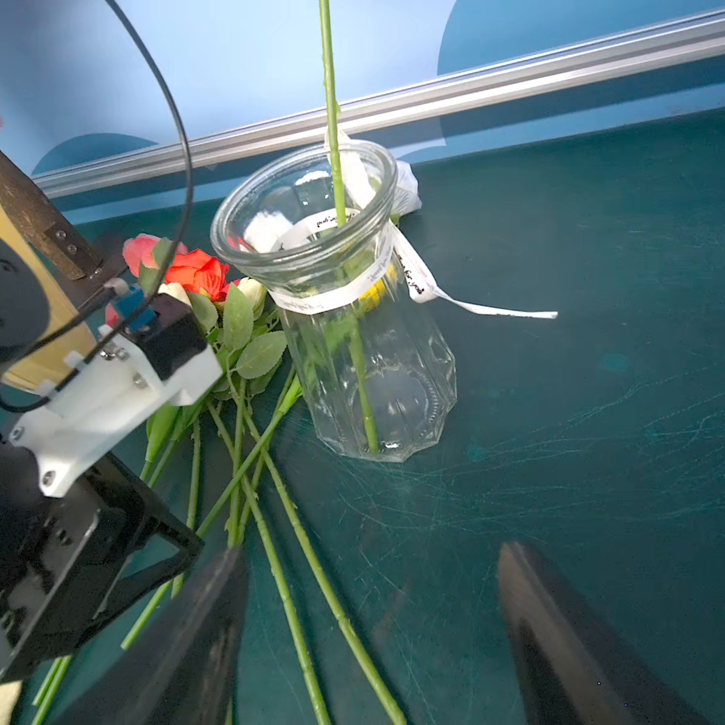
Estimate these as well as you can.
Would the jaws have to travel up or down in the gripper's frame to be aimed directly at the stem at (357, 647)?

You'd move down.

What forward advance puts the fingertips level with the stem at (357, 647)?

The stem at (357, 647): 7.3 cm.

